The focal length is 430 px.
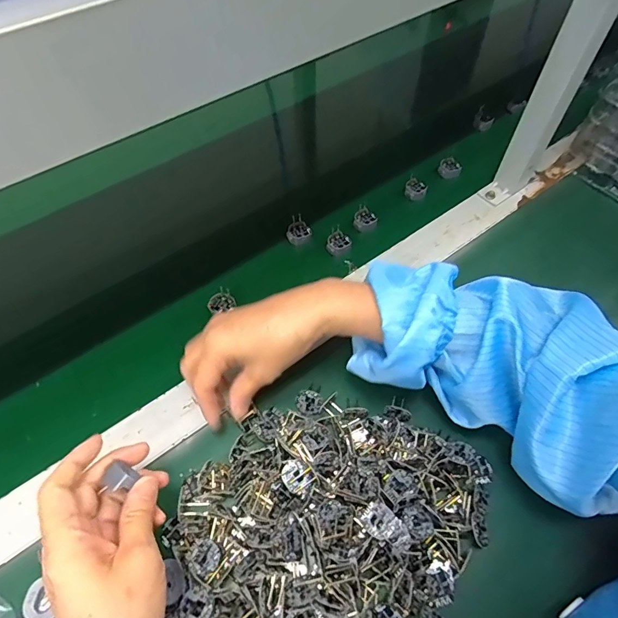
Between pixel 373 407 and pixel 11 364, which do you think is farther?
pixel 11 364

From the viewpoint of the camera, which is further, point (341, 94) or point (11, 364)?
point (11, 364)

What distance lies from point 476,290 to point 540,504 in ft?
0.587

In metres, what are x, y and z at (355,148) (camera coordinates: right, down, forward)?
(0.106, -0.364, 0.970)

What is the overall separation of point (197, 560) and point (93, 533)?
8.4cm

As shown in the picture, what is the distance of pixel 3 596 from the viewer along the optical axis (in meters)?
0.320

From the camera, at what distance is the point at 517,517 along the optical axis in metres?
0.345

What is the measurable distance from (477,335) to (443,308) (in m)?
0.037

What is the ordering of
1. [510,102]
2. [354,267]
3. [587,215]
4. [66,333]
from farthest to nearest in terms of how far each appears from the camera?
[66,333] > [510,102] > [587,215] > [354,267]

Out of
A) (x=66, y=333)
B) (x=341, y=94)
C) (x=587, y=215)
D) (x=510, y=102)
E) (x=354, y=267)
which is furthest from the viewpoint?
(x=66, y=333)

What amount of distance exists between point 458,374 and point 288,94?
0.654 metres

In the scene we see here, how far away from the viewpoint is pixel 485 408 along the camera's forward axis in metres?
0.340

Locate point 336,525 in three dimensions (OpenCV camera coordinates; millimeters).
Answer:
(21, 162, 320)

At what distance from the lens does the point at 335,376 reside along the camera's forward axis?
40.3 centimetres

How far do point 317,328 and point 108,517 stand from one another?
0.192m

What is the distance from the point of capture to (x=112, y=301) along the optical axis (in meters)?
1.002

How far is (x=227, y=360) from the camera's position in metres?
0.327

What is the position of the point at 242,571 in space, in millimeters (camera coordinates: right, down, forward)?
(-49, 192, 314)

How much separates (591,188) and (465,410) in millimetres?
375

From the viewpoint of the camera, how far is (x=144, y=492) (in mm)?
284

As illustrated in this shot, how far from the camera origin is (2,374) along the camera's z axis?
3.689ft

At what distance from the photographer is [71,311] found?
3.358ft

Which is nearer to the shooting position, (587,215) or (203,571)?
(203,571)
